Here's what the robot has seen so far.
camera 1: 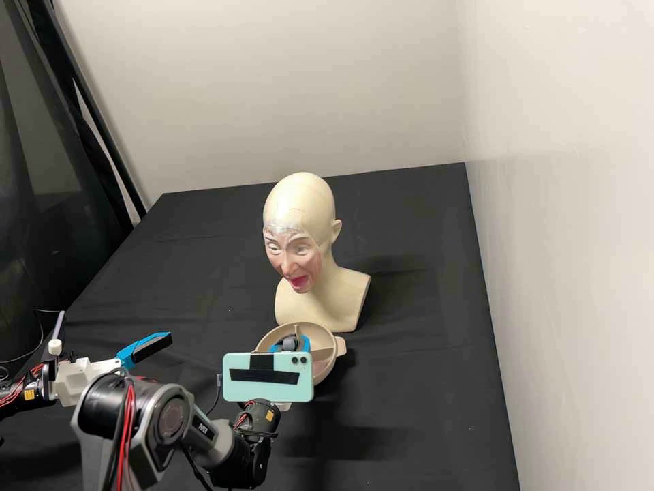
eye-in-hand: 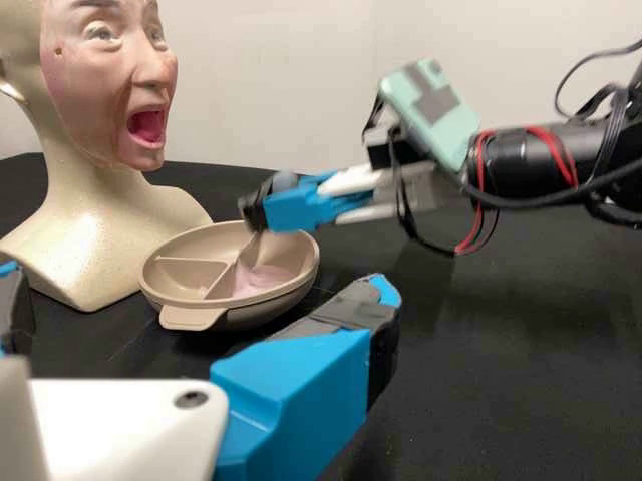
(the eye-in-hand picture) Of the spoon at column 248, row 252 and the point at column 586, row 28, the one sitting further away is the point at column 586, row 28.
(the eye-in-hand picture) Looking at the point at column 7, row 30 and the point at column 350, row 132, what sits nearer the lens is the point at column 7, row 30.
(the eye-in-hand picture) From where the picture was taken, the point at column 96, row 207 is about 457 mm away.
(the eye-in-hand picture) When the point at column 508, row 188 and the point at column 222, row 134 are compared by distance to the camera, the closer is the point at column 508, row 188.
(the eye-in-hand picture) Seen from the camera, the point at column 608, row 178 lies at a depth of 271 mm.
